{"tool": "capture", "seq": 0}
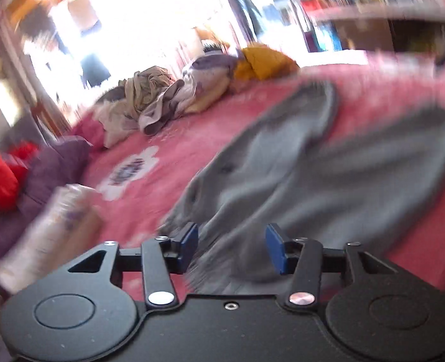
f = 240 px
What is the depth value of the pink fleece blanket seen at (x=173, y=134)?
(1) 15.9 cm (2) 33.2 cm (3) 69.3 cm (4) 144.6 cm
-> (3)
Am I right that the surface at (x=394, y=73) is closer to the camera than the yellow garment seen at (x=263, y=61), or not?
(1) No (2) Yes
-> (2)
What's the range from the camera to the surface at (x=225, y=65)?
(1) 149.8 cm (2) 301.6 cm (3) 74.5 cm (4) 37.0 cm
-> (3)
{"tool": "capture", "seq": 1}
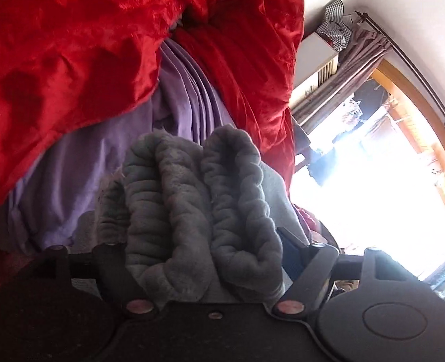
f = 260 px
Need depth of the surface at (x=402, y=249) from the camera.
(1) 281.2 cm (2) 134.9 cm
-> (1)
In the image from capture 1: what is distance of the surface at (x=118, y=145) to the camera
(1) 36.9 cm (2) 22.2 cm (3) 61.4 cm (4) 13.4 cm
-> (2)
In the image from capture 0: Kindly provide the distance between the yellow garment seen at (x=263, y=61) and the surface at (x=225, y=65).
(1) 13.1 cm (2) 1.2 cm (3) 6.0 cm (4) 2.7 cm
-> (1)
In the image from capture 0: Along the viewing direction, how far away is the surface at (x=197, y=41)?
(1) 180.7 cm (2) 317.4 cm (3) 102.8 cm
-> (2)
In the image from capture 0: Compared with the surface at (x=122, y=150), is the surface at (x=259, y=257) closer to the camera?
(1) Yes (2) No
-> (1)
